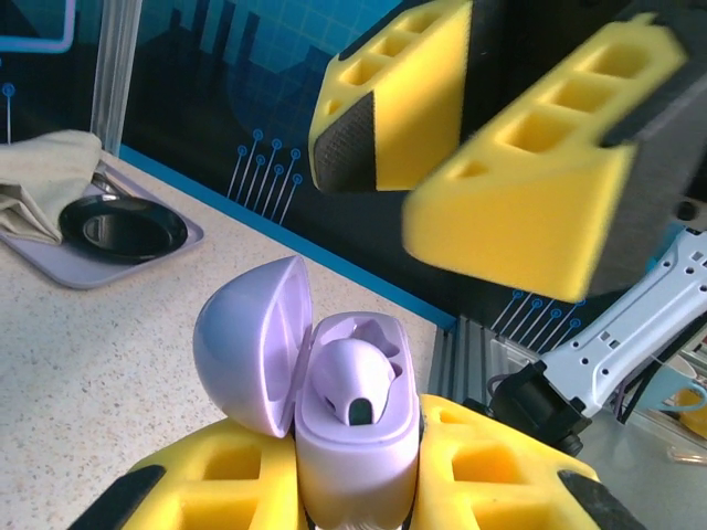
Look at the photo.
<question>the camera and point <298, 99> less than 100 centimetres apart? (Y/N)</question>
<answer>Y</answer>
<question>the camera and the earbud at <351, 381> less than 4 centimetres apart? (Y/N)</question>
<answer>N</answer>
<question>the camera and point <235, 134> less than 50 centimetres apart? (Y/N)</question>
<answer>N</answer>
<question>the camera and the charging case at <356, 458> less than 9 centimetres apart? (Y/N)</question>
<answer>Y</answer>
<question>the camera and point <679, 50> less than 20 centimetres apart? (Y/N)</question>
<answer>Y</answer>
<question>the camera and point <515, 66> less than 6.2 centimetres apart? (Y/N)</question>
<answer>N</answer>
